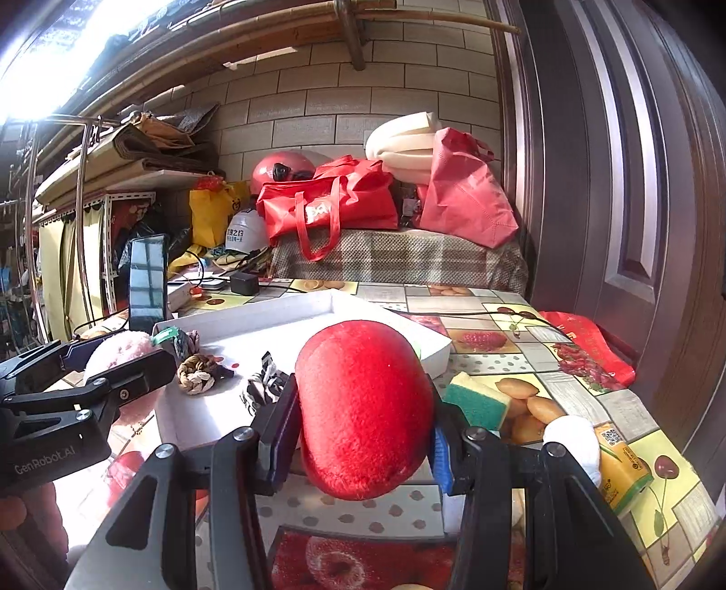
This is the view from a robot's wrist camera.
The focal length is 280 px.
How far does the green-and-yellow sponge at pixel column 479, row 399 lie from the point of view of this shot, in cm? 21.7 centimetres
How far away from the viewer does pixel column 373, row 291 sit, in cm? 61.2 centimetres
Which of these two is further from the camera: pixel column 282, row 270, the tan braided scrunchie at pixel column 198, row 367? pixel column 282, row 270
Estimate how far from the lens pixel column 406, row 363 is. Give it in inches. 3.4 inches
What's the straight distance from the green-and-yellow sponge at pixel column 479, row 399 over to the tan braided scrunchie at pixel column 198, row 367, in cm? 28.7 centimetres
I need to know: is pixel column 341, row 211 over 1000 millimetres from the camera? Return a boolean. false
